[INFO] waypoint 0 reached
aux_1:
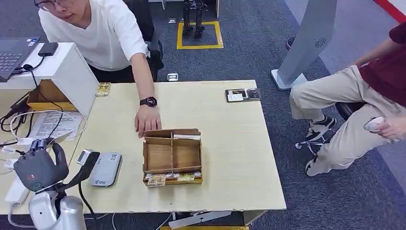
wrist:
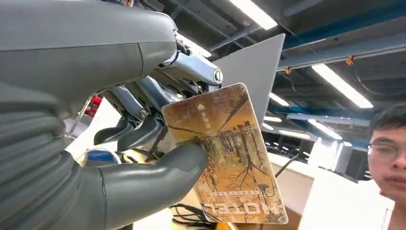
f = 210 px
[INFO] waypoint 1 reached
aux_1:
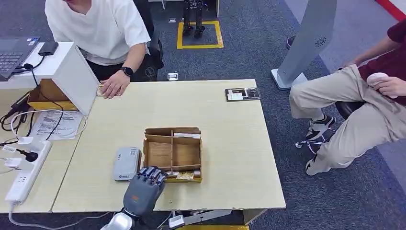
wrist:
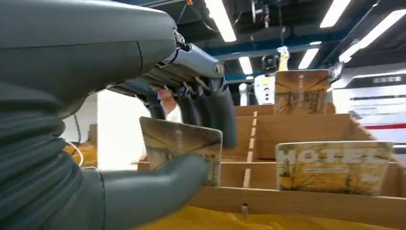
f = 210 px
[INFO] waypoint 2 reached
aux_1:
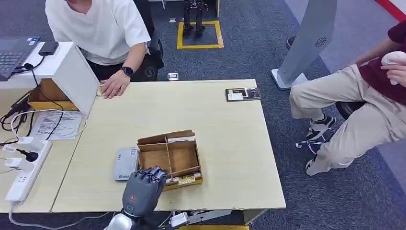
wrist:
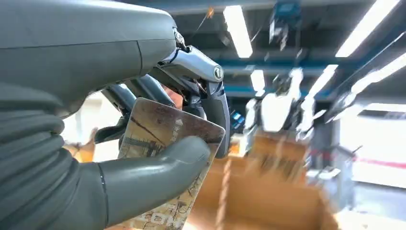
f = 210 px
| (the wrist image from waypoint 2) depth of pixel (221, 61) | 408.9cm |
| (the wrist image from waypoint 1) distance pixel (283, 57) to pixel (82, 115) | 181.7cm |
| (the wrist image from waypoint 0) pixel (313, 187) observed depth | 31.5cm |
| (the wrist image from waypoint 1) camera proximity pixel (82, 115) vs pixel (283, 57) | pixel (82, 115) |
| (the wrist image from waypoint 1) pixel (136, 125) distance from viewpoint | 69.0cm |
